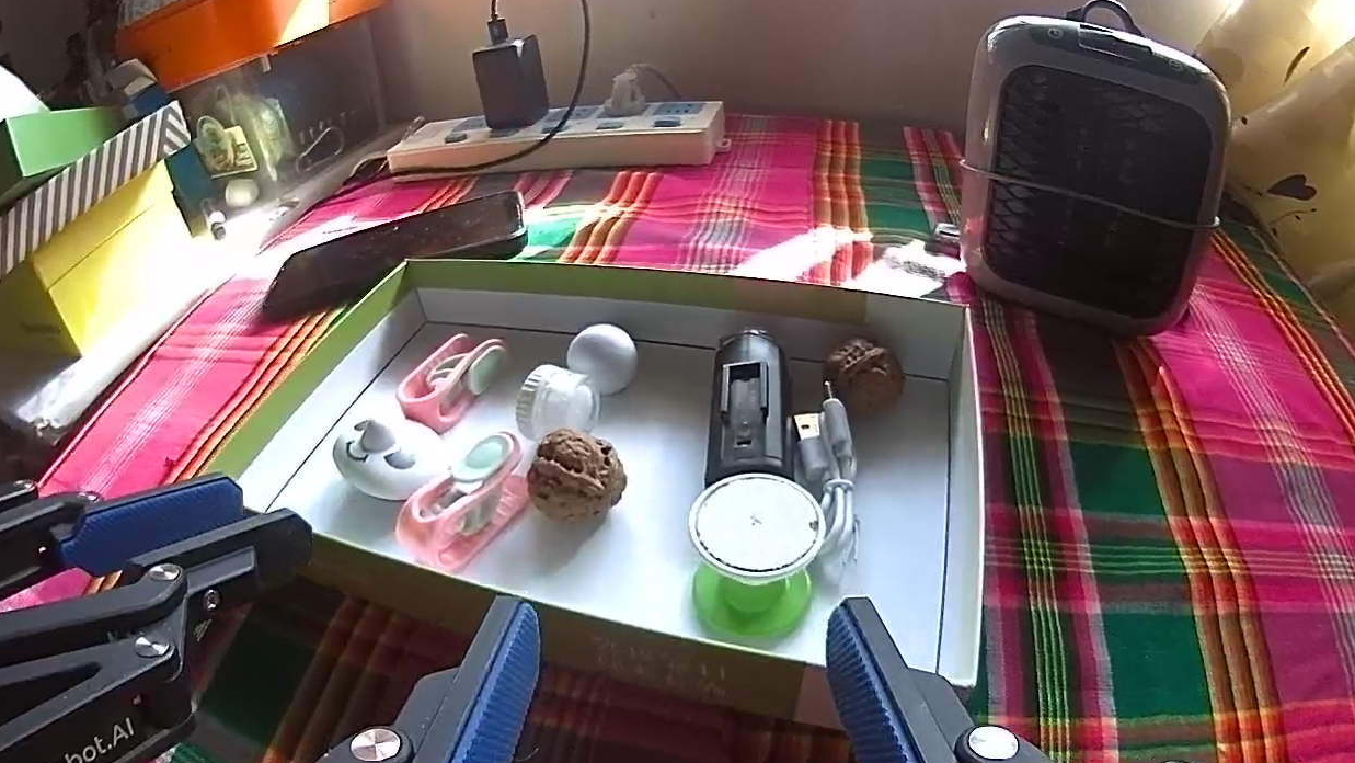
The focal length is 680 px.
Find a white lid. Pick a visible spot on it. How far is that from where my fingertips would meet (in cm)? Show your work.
Where the fingertips would meet: at (682, 629), depth: about 12.9 cm
White lid: at (750, 526), depth: about 16.5 cm
Forward = object depth - fingertip depth = 16.5 - 12.9 = 3.6 cm
Right of the fingertips: about 1.7 cm
Down from the fingertips: about -1.6 cm
Distance = sqrt(forward^2 + right^2 + down^2) = sqrt(3.6^2 + 1.7^2 + (-1.6)^2) = 4.3 cm
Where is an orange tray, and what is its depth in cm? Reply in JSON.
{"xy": [245, 16], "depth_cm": 38.1}
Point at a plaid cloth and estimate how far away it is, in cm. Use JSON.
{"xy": [1231, 576], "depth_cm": 16.7}
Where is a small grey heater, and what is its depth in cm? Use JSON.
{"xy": [1098, 135], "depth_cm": 20.9}
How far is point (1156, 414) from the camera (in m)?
0.224
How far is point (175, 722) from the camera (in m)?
0.084
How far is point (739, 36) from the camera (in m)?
0.489
